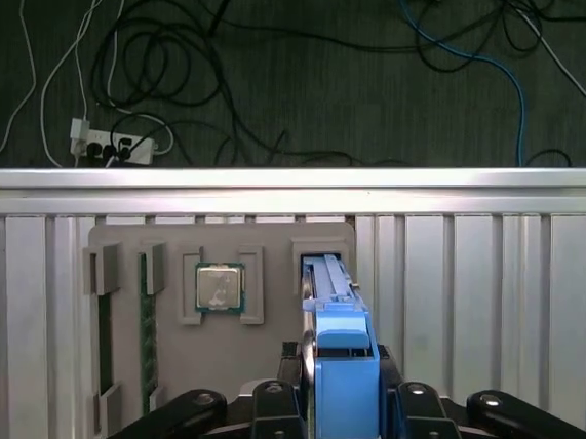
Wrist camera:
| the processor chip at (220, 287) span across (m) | 0.037 |
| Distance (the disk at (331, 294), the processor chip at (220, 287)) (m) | 0.156 |
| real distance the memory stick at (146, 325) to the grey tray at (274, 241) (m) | 0.113 |
